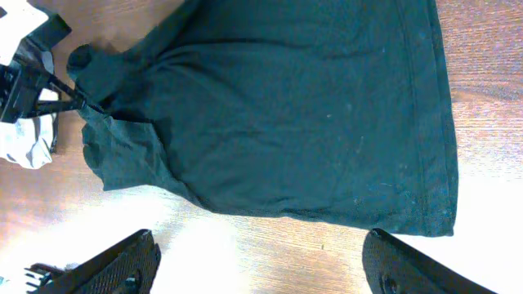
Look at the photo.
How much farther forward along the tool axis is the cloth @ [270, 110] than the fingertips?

Around 25.9 centimetres forward.

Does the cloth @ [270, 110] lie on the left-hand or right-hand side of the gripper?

Confirmed: right.

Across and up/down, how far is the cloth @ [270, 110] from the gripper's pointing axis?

It's 1.2 centimetres right and 2.9 centimetres down.

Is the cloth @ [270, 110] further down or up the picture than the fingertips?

In the picture, the cloth @ [270, 110] appears further up.

